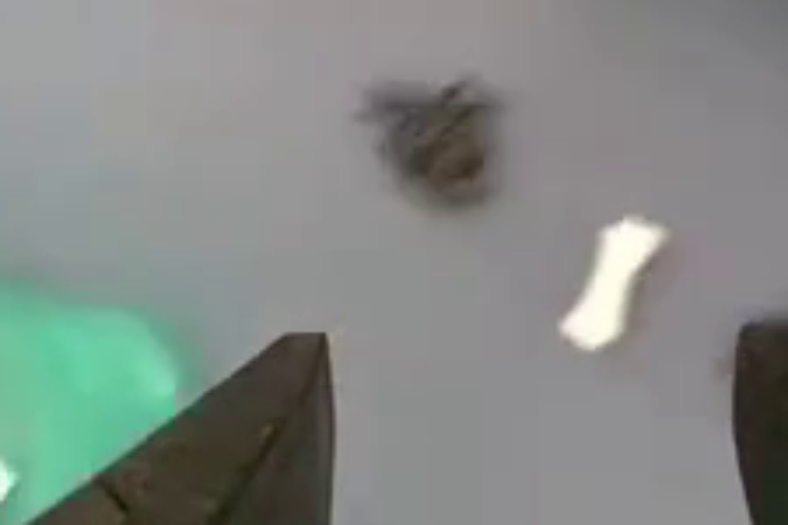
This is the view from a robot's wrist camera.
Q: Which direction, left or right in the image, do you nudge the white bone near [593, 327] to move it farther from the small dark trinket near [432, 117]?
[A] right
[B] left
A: [A] right
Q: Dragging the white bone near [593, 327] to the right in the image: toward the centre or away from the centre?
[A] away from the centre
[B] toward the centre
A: [A] away from the centre
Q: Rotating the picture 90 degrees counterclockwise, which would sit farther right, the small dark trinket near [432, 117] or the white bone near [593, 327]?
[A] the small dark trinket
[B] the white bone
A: [B] the white bone
